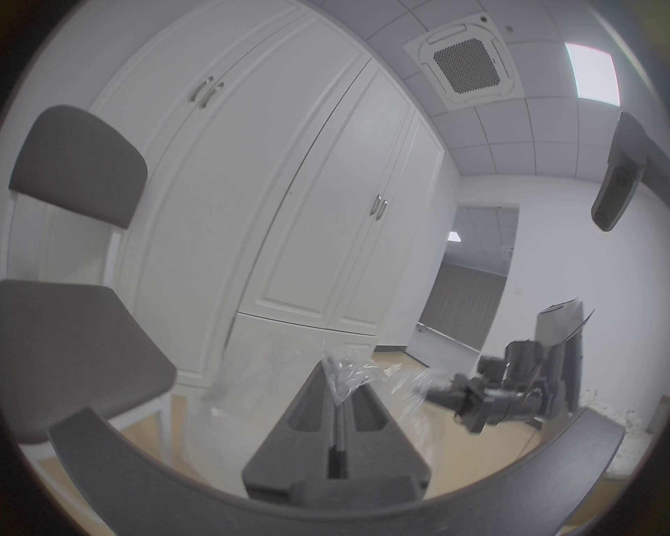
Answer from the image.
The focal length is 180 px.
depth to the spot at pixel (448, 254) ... 5.78 metres.
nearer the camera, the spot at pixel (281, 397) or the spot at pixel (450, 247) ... The spot at pixel (281, 397).
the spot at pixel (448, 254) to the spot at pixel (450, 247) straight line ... 0.74 metres.
